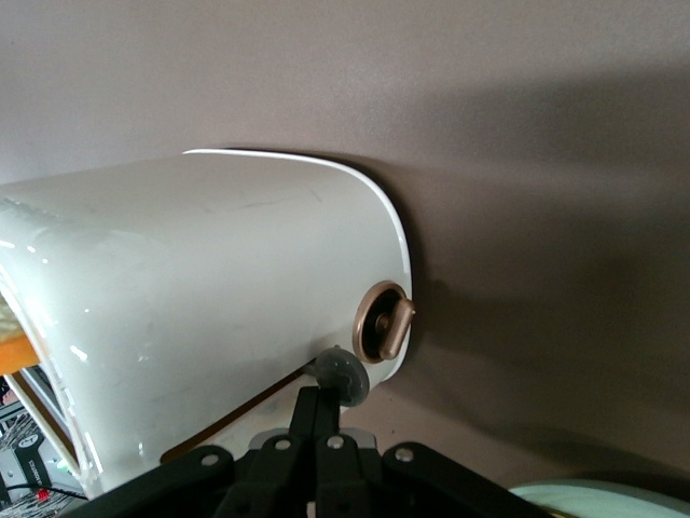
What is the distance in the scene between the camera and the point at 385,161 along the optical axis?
216 millimetres

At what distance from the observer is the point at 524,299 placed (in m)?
0.190

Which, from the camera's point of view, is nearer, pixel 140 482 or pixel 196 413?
pixel 140 482

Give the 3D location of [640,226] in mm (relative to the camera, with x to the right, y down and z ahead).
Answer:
(107, -12, 152)

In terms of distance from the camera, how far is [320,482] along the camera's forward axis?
0.305ft

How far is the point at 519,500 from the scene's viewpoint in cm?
8.6

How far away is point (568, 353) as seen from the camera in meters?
0.185

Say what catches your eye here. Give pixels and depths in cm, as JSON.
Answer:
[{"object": "button", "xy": [387, 325], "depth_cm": 19.0}]

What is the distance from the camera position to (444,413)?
0.244m

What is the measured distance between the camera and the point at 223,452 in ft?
0.348

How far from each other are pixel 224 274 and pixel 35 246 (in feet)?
0.185

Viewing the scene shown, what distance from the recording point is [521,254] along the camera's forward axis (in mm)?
185

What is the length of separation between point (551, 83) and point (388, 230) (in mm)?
89

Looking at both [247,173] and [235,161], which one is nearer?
[247,173]

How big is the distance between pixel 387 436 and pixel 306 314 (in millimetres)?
166

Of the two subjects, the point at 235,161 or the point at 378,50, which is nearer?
the point at 378,50

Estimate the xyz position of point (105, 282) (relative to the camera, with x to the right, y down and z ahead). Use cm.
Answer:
(-7.2, 0.7, 12.1)

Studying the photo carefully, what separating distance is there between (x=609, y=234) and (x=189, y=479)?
6.44 inches
